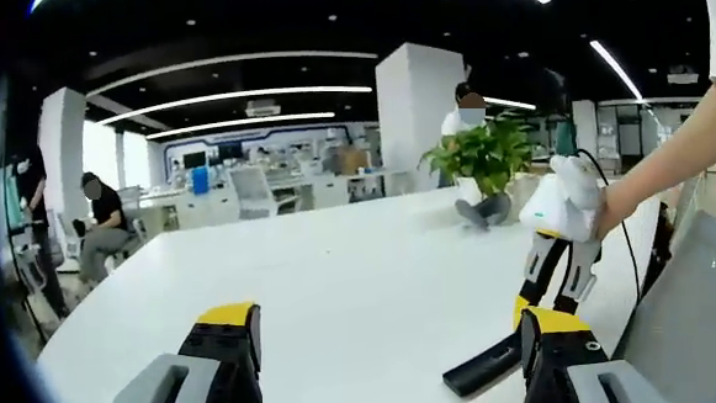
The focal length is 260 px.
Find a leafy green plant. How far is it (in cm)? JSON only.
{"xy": [489, 152], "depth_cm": 72.1}
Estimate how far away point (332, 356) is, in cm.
25.5
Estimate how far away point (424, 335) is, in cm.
28.9
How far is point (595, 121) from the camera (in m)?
4.51
